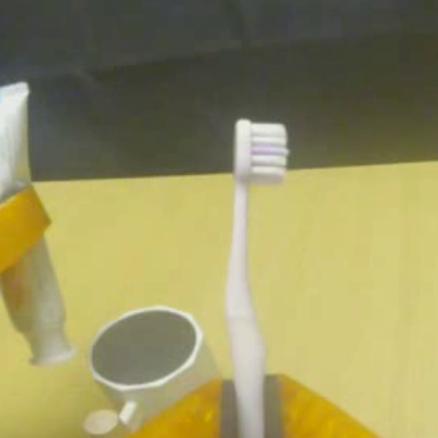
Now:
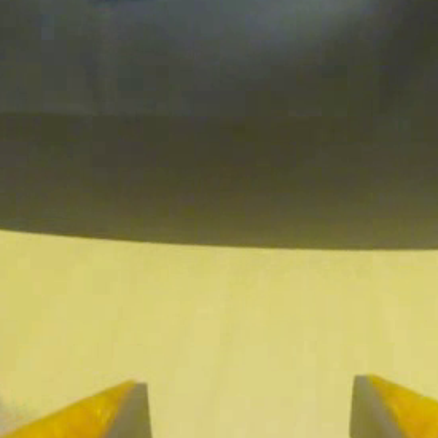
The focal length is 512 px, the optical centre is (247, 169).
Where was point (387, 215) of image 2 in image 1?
out of view
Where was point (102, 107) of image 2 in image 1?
[251, 42]
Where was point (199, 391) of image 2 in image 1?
[395, 306]
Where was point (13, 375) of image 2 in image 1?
[204, 317]
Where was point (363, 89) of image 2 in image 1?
out of view
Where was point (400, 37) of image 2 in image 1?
out of view
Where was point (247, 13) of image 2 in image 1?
out of view
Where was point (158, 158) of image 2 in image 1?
[315, 86]
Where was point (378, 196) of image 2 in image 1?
out of view
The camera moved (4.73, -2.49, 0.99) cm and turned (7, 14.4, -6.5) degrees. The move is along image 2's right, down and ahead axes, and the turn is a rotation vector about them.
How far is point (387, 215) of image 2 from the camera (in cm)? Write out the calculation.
Match in image 1: out of view, so can't triangulate
Estimated depth ~ 62.8 cm
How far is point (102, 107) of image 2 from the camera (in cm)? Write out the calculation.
Match in image 1: (251, 42)
Lens distortion: too large to triangulate
Estimated depth ~ 66.7 cm
